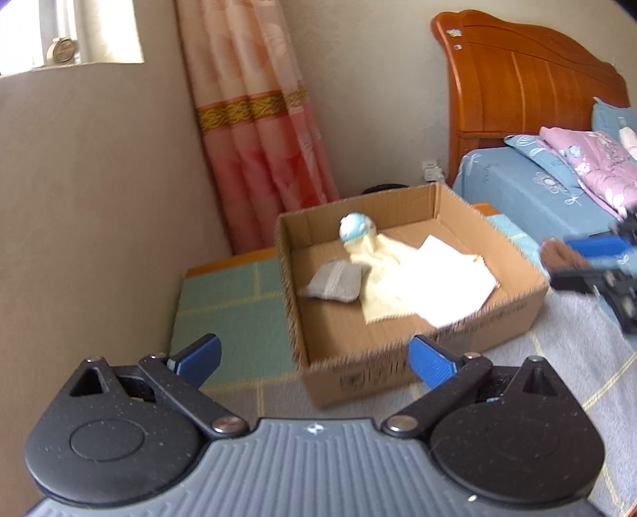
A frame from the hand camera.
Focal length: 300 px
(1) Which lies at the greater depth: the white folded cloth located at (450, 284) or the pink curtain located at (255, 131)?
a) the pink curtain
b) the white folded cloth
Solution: a)
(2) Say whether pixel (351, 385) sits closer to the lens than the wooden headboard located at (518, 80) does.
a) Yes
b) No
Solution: a)
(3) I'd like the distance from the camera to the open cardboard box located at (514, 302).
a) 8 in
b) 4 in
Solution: a)
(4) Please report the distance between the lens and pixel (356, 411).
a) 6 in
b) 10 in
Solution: b)
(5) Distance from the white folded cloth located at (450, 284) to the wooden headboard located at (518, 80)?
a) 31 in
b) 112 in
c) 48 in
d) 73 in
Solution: c)
